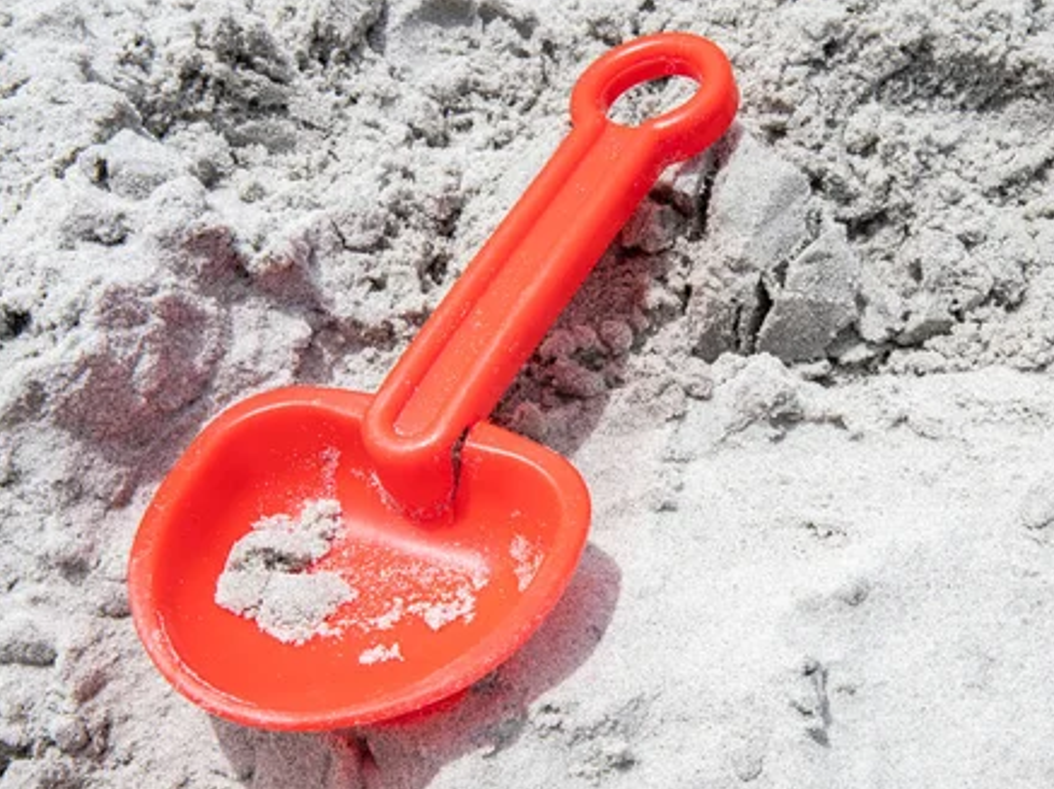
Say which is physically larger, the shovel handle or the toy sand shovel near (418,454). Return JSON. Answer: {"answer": "toy sand shovel"}
